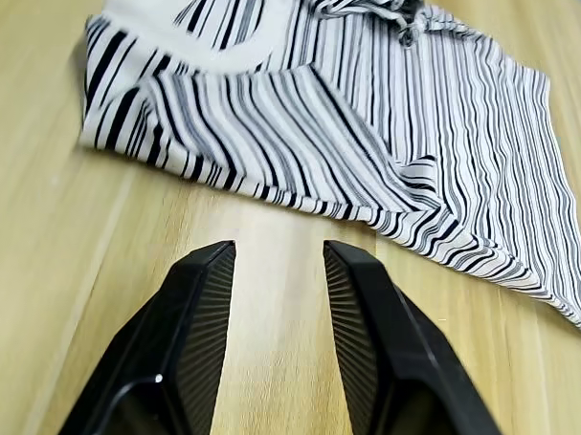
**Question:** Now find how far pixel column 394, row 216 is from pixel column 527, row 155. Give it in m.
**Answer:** Around 0.217 metres.

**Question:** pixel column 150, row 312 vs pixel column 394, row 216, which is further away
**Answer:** Pixel column 394, row 216.

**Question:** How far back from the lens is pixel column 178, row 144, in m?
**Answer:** Around 0.132 metres.

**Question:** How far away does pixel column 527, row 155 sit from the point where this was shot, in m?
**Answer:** Around 0.295 metres.

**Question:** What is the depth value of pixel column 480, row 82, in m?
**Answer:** Around 0.303 metres.

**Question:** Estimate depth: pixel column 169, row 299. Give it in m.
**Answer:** Around 0.062 metres.

